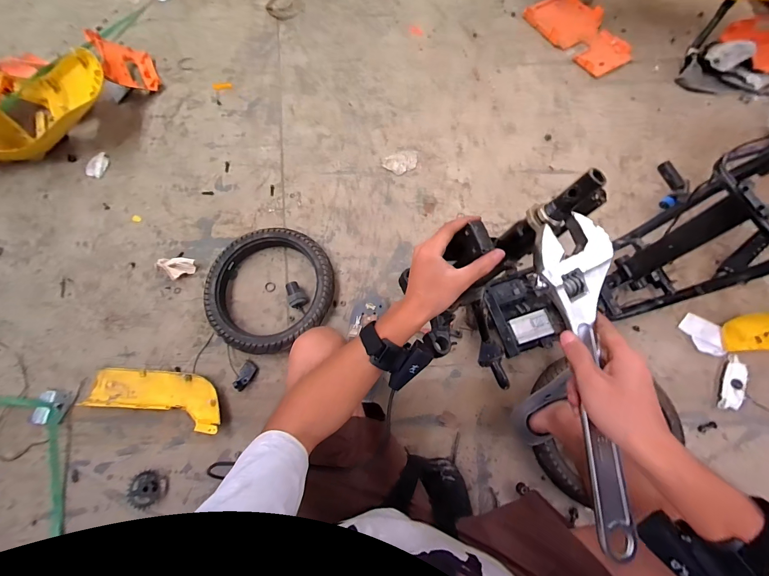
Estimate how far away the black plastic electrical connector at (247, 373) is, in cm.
87.9
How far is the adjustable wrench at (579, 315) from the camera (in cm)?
35.2
